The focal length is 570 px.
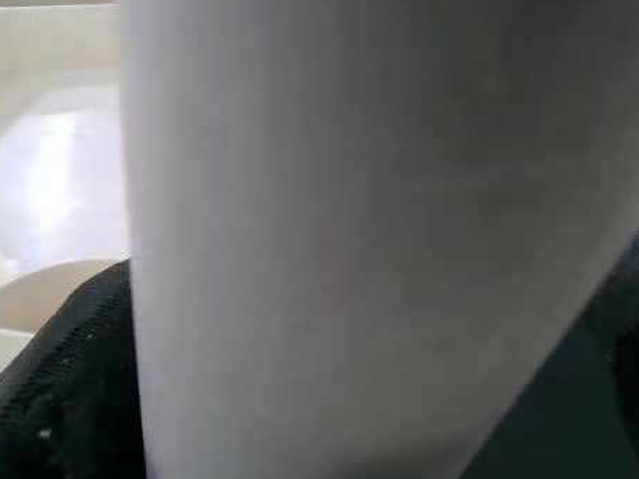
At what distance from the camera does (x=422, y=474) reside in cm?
6.4

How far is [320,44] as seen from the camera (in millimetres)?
40

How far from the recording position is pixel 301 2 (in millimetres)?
39

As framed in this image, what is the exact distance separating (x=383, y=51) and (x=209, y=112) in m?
0.015

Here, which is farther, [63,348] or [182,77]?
[63,348]

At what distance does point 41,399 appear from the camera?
63 mm

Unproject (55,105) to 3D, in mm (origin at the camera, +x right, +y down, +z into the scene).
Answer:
(-116, -59, 252)

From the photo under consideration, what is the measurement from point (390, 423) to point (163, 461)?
0.029 m

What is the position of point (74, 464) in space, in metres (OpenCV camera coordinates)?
(-0.026, 0.024, 0.064)

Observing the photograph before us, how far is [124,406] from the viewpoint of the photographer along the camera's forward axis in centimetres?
6.9

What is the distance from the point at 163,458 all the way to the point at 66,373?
15 millimetres

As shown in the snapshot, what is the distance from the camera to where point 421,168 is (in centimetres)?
4.4

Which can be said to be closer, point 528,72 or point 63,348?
point 528,72

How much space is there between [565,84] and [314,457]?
0.141 feet

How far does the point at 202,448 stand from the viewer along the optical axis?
64 mm

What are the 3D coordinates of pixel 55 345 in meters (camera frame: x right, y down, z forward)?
(-0.030, 0.012, 0.068)

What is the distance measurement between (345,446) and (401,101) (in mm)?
35

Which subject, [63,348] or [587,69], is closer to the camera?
[587,69]

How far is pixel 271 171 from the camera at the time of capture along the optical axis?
0.046 meters

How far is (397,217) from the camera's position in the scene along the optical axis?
0.046m
